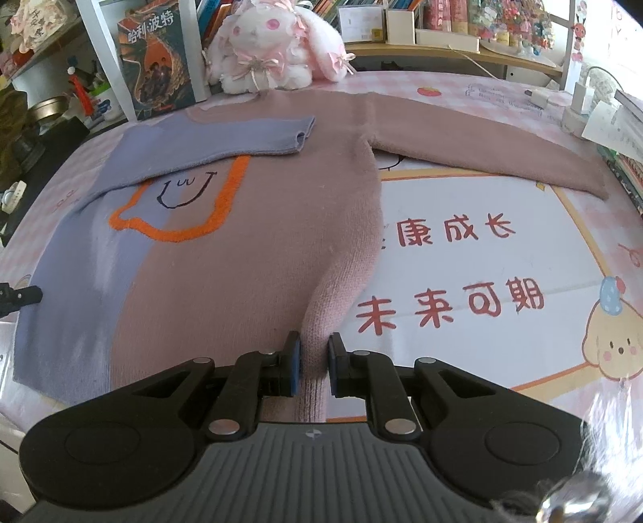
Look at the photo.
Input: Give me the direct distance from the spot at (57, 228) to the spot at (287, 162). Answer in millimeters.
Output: 309
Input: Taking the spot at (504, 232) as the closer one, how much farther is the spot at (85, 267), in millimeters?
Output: 30
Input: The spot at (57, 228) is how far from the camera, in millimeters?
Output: 281
